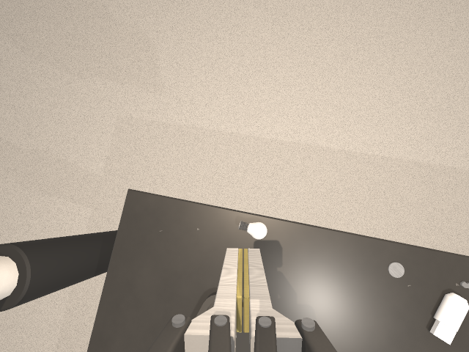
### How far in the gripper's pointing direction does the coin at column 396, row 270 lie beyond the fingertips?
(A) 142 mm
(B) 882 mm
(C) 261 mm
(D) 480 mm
(A)

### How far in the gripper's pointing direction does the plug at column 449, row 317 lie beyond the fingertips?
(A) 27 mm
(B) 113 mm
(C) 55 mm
(B)

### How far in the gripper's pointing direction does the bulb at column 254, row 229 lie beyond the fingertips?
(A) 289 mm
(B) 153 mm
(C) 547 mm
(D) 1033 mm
(B)

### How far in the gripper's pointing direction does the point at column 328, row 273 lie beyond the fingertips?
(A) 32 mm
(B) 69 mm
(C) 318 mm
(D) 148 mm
(D)

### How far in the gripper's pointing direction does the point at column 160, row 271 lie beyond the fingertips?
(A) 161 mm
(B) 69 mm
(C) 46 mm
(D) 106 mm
(A)

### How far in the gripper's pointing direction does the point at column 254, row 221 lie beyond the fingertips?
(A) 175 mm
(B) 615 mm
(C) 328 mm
(A)

